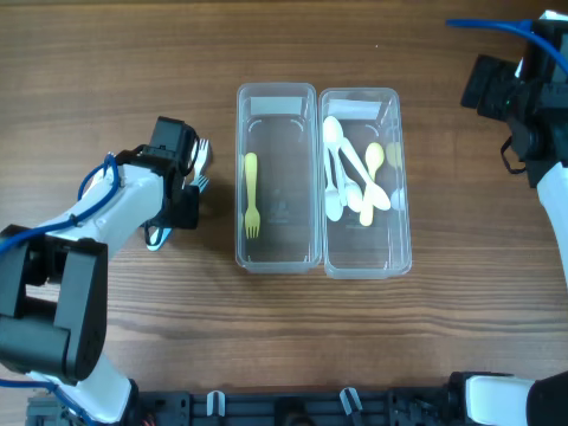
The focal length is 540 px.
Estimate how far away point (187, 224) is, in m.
0.829
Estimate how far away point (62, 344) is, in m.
0.457
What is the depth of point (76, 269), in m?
0.455
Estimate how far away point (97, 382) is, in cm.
58.4
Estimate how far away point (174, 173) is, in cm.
66.5
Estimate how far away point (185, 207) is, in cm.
83.4
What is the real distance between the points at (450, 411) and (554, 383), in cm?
29.2
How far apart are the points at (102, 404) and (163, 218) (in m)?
0.277
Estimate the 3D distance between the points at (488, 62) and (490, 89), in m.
0.035
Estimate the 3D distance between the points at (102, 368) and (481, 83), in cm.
56.6
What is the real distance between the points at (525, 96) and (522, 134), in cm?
8.8
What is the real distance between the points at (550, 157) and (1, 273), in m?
0.494
